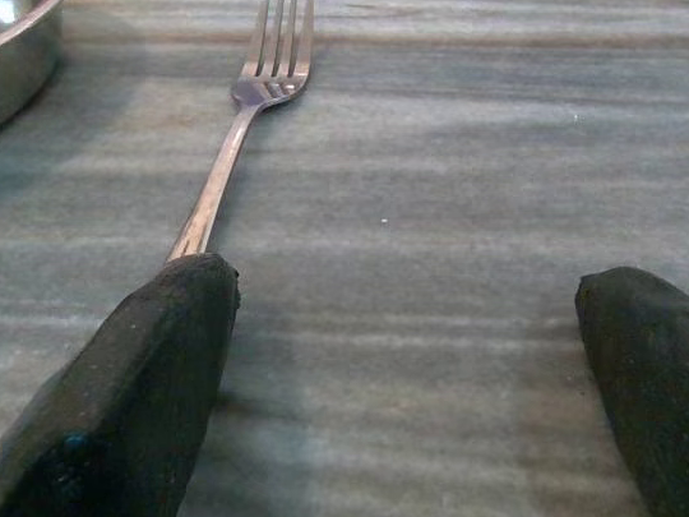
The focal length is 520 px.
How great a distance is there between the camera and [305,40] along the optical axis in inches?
7.31

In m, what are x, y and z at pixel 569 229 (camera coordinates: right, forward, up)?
(0.053, 0.120, 0.007)

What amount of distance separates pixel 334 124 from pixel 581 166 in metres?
0.069

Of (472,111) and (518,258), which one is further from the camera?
(472,111)

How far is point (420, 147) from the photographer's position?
142mm

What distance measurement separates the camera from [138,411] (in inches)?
2.46

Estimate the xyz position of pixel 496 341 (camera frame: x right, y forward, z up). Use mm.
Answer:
(30, 102, -16)

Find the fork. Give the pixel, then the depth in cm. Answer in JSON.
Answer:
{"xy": [240, 129], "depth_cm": 14.7}

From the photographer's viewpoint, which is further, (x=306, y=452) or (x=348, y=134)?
(x=348, y=134)

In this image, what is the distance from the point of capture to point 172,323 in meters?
0.072

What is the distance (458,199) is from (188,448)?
0.084 metres

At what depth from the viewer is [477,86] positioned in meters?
0.162

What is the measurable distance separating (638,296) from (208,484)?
2.99 inches

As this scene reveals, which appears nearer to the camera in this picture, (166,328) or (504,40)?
(166,328)

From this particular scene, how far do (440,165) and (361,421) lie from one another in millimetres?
73

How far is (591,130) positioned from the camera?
14.5 centimetres

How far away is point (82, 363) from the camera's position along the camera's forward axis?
6.4 centimetres

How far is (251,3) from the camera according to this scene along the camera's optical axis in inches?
8.24
